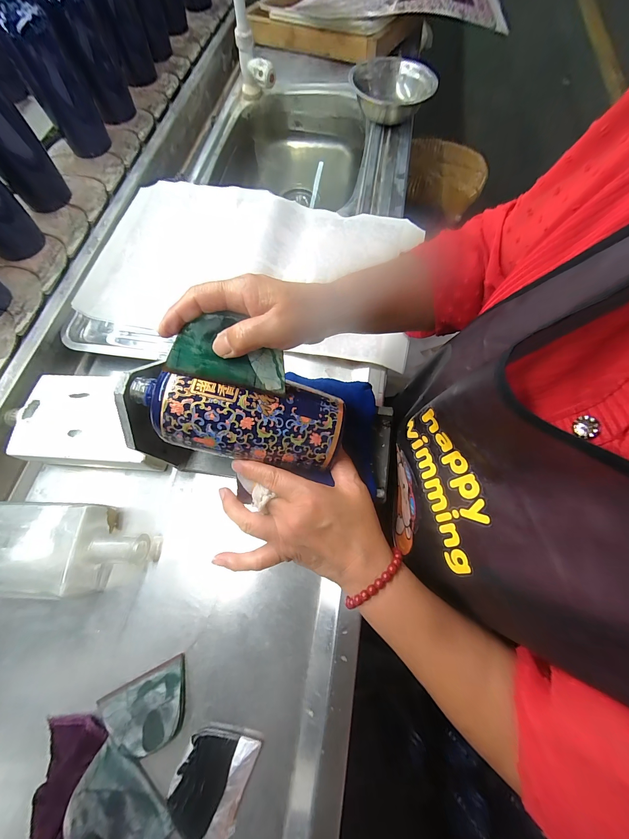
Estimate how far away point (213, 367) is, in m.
0.241
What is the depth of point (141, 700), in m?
0.276
